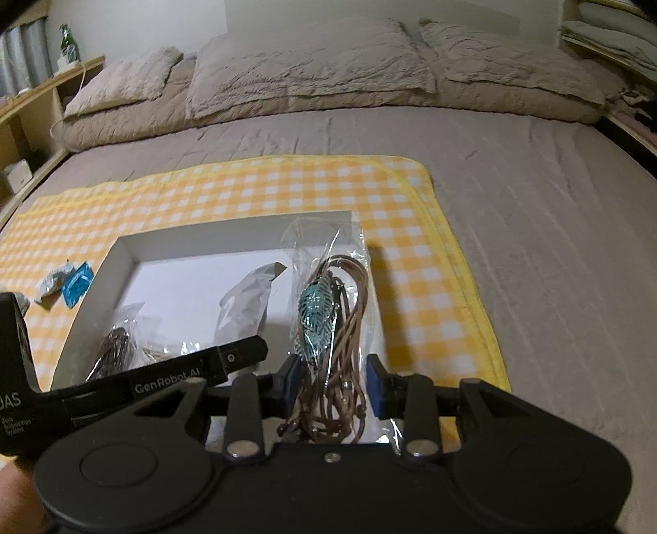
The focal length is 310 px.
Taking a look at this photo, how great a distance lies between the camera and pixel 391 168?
1.621 ft

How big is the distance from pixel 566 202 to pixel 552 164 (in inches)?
6.51

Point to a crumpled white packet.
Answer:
[51,283]

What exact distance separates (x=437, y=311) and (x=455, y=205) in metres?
0.212

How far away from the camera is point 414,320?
0.305 meters

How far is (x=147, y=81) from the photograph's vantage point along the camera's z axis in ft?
2.171

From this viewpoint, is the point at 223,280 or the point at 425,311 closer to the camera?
the point at 425,311

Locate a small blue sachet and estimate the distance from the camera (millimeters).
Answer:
[77, 283], 337 millimeters

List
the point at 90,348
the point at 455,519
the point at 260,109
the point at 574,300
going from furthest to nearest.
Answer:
1. the point at 260,109
2. the point at 574,300
3. the point at 90,348
4. the point at 455,519

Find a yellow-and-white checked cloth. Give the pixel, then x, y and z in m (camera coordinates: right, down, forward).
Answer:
(255, 185), at (-0.136, -0.168, 0.480)

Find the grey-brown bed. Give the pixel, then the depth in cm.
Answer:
(554, 246), 37.2 cm

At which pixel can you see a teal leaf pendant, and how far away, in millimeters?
(329, 320), 144 millimeters

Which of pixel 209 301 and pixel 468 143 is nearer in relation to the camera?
pixel 209 301

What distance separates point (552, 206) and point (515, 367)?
0.352 meters

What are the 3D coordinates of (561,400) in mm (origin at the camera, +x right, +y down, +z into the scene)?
(226, 116, 229)

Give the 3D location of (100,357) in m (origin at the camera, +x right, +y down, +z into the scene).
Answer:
(-0.261, 0.080, 0.257)

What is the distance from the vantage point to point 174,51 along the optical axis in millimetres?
763

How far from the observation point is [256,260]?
0.364 m

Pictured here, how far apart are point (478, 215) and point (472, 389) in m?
0.406

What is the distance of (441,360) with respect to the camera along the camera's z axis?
0.273 meters

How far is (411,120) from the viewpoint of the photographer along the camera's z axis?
66.9cm

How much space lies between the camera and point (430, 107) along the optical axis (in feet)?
2.424
